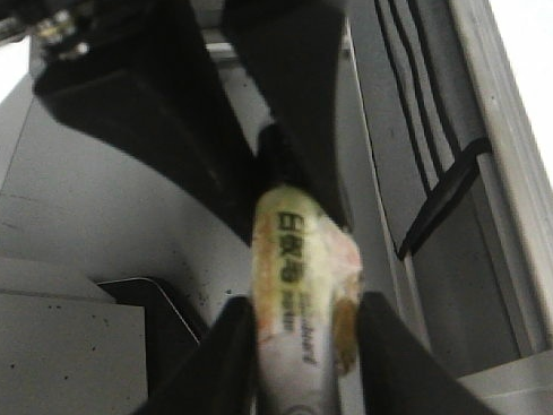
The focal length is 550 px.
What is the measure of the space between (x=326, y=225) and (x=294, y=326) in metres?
0.029

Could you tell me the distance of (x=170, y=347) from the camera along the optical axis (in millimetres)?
907

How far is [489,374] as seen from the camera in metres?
0.416

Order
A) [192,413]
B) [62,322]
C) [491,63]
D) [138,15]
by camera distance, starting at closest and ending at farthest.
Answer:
[192,413] < [138,15] < [491,63] < [62,322]

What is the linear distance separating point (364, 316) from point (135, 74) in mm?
60

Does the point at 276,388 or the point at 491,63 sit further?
the point at 491,63

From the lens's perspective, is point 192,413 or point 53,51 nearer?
point 192,413

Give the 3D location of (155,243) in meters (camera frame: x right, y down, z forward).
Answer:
(-0.242, 0.072, 1.133)

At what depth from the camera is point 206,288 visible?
1093 mm

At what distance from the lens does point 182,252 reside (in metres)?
1.124

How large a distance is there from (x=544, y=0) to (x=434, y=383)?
0.252 meters

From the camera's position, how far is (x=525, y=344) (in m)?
0.367

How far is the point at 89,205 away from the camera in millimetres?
1173

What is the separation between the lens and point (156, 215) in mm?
1157

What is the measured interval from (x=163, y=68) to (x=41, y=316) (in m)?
0.607

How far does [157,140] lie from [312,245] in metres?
0.037

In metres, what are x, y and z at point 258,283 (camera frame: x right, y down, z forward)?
(-0.004, 0.015, 0.110)

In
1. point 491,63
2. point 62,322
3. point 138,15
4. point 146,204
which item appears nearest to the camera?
point 138,15

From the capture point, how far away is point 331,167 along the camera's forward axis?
0.403ft

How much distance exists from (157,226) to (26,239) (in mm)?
261

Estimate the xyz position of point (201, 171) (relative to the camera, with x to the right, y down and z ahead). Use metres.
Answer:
(-0.016, -0.008, 0.119)

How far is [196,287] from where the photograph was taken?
1.094m
